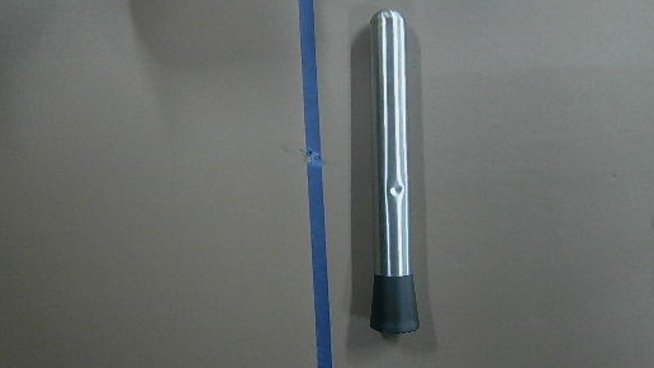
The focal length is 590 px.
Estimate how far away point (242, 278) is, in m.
0.39
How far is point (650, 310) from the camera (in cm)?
40.7
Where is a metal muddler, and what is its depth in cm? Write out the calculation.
Location: (392, 293)
Edge pixels: (394, 12), (394, 333)
Apparent size = 333 - 12 = 321 px
Actual size ≈ 20.5 cm
Depth = focal length * actual size / apparent size = 590 * 20.5 / 321 = 37.7 cm
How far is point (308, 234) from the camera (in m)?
0.39
